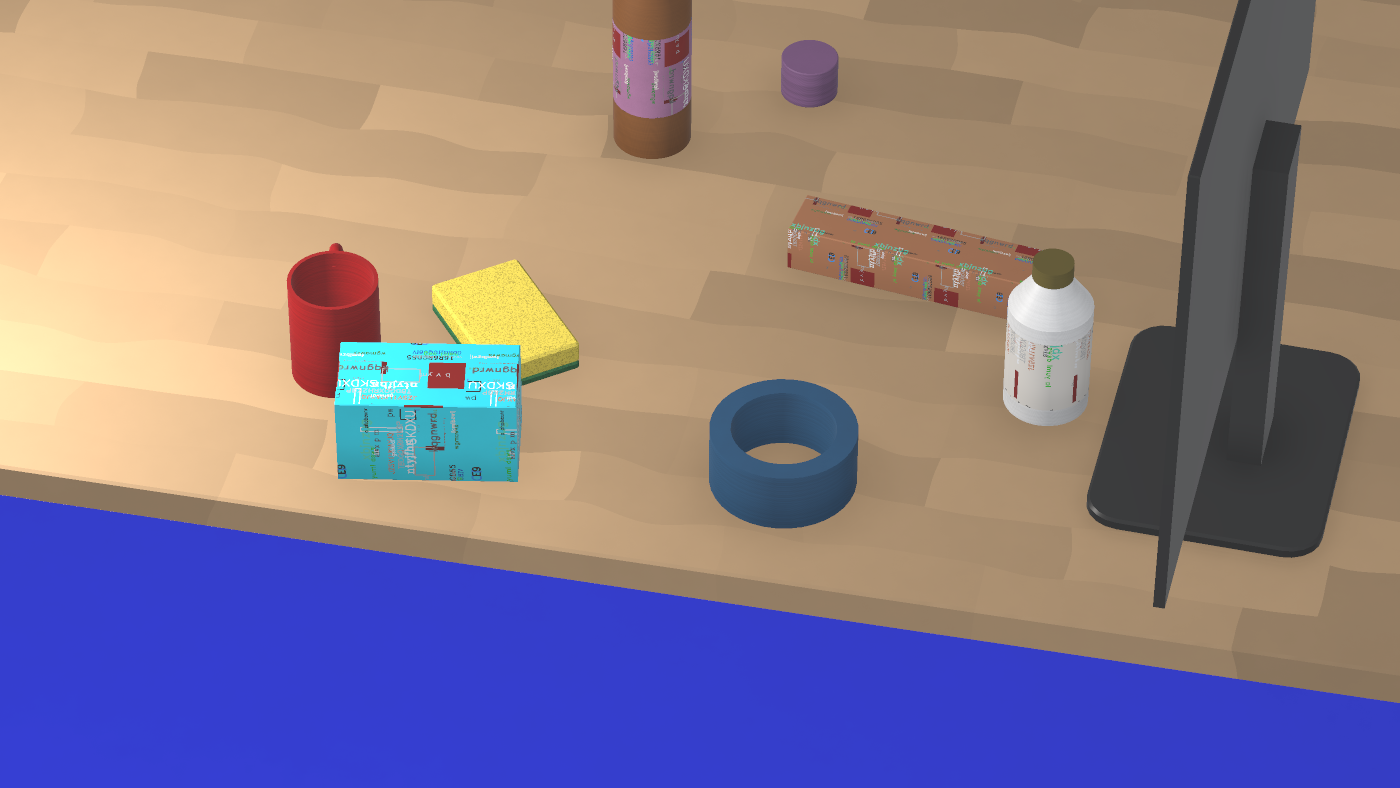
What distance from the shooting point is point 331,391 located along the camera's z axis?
410.2cm

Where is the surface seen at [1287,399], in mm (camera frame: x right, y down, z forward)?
(427, 4, 4095)

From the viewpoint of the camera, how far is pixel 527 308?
13.599 ft

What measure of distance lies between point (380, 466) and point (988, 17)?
2.334ft

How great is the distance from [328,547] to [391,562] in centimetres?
6.3

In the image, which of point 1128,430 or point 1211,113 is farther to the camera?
point 1128,430

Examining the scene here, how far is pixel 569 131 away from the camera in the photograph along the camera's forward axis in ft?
14.238

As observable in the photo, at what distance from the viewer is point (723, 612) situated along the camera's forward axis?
5235mm

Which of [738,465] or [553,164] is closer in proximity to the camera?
[738,465]

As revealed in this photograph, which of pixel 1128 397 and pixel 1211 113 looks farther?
pixel 1128 397

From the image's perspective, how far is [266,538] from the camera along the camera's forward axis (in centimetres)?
530.8

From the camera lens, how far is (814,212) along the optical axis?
13.807ft

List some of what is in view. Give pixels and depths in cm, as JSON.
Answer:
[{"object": "mug", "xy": [329, 314], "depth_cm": 405.3}]

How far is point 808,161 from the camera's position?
431.4cm

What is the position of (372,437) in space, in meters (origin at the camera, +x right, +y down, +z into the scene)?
(-0.233, 0.031, 4.013)

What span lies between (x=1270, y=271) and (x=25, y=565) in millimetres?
1720

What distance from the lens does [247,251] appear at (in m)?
4.230

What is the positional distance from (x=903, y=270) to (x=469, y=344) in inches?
13.77
